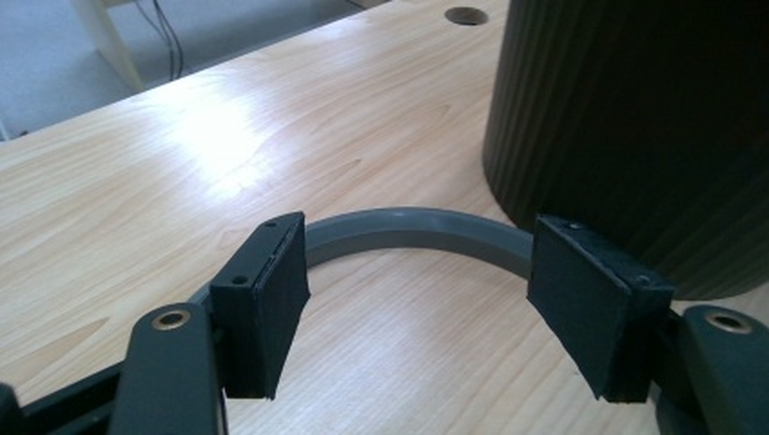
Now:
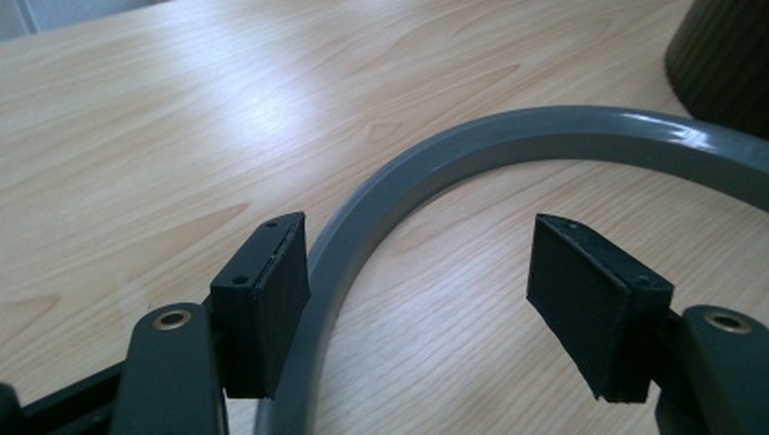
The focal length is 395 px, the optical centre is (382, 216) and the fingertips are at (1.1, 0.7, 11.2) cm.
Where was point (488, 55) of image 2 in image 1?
[336, 152]
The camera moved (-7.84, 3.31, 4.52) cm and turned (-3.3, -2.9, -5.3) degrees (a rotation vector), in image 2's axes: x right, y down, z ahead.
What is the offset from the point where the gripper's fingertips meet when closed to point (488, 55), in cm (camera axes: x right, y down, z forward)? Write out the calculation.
Same point in image 1: (336, 152)
Lens distortion: small
Corrected for the turn = (336, 152) rotated by (3.3, 2.9, 5.3) degrees = (363, 126)
Shift in x = 363 - 488 = -125 px
Pixels from centre = 363 - 382 = -19 px
Depth = (focal length * move right - pixels from centre * move ahead) / shift = (395 * (-7.84) - (-19) * 4.52) / (-125) = (-3096.8 - (-85.88)) / (-125) = -3010.92 / (-125) = 24.1 cm
Right of the camera = (x - centre x) * depth / focal length = (488 - 382) * 24.1 / 395 = 6.5 cm
Down from the camera = (y - centre y) * depth / focal length = (55 - 216) * 24.1 / 395 = -9.8 cm
Offset = (right, down, depth) - fingertips = (6.5, -9.8, 24.1) - (1.1, 0.7, 11.2) = (5.4, -10.5, 12.9) cm
Between the fingers? no
